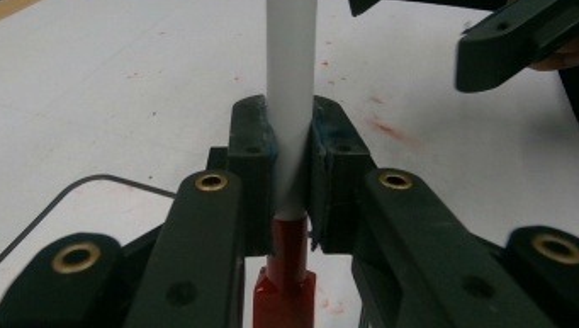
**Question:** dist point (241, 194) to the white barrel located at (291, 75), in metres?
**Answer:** It comes to 0.028 metres.

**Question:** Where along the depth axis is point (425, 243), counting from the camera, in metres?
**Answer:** Close to 0.055 metres.

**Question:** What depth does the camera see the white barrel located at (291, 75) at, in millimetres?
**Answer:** Somewhere near 78 millimetres.

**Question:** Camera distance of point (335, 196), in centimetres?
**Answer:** That's 7.6 centimetres.

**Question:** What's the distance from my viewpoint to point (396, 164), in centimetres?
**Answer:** The depth is 22.0 centimetres.

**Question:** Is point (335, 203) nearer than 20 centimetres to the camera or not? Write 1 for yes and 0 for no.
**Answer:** 1

